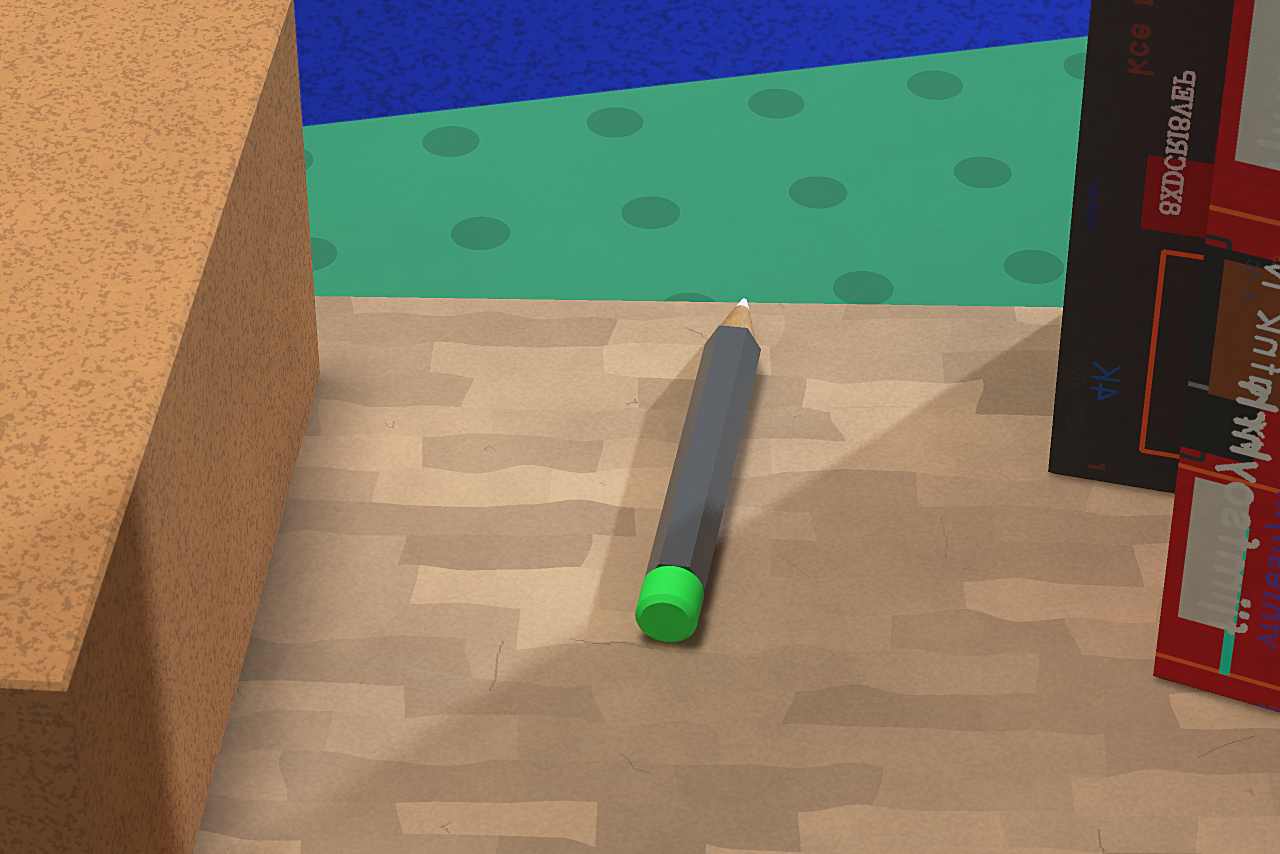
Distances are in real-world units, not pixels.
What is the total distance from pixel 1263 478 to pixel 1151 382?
5.9cm

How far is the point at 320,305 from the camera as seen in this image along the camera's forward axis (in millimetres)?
628

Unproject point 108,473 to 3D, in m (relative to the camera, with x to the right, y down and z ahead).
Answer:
(-0.071, 0.006, 0.459)

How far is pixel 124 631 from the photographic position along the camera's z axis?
1.500 feet

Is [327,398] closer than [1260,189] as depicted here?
No

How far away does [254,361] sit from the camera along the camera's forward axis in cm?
54.4

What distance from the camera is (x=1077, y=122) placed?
2.235 ft

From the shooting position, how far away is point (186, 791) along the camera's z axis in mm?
506

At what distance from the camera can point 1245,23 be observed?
471 mm

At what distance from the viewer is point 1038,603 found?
1.838ft

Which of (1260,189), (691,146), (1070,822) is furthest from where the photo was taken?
(691,146)

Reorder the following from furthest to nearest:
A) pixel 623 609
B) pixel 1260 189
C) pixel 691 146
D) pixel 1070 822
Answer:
pixel 691 146, pixel 623 609, pixel 1070 822, pixel 1260 189

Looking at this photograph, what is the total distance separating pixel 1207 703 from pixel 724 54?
1380mm

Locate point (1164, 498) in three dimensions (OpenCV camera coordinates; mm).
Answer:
(89, 12, 582)

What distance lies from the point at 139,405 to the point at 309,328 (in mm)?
126

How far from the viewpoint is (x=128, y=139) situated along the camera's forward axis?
52.5cm

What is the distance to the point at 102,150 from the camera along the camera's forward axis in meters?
0.523

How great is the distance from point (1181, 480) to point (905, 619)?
0.058 m

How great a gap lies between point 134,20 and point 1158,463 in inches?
7.34

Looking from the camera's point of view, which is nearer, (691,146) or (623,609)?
(623,609)

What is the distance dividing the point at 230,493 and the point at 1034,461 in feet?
0.477

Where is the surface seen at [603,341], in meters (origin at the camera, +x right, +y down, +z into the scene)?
(-0.007, -0.015, 0.619)
